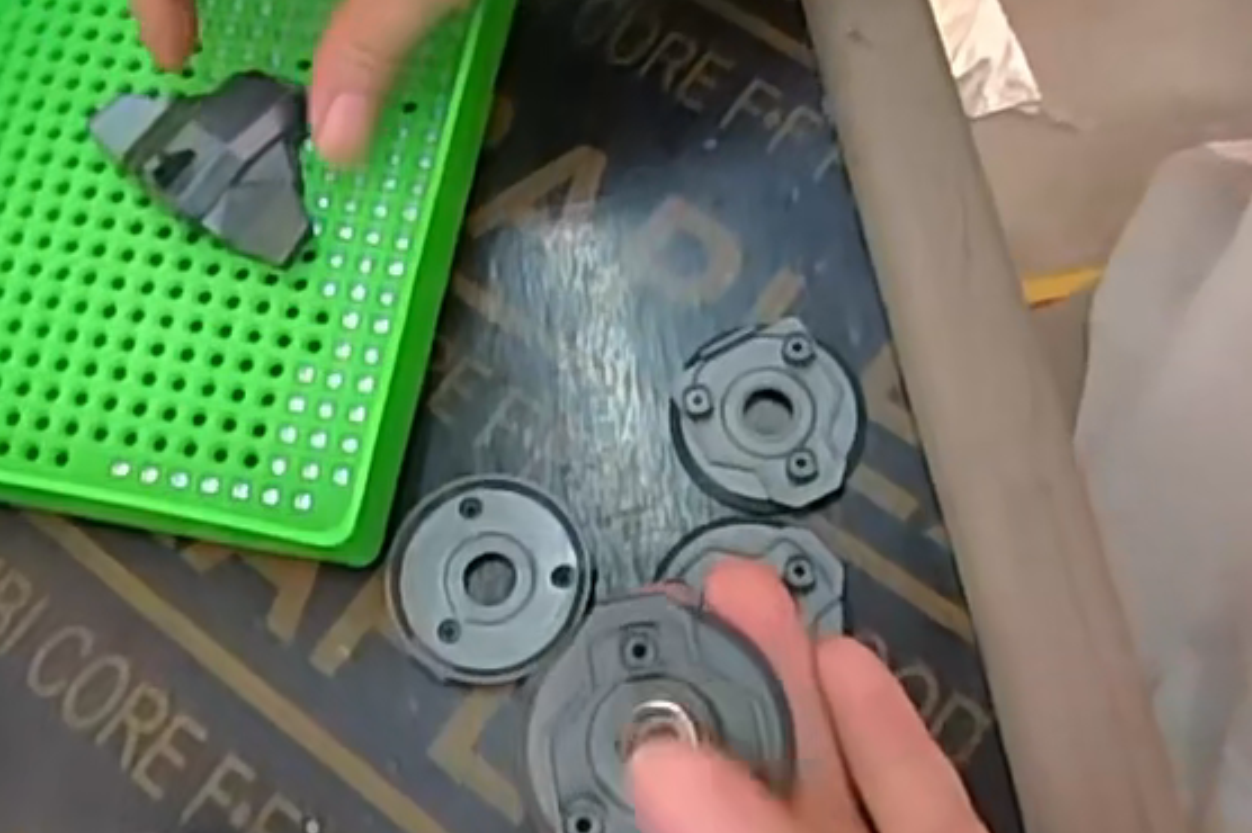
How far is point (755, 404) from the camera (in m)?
0.305
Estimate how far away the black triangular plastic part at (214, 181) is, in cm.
32.0
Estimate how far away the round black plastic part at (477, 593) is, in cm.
29.8
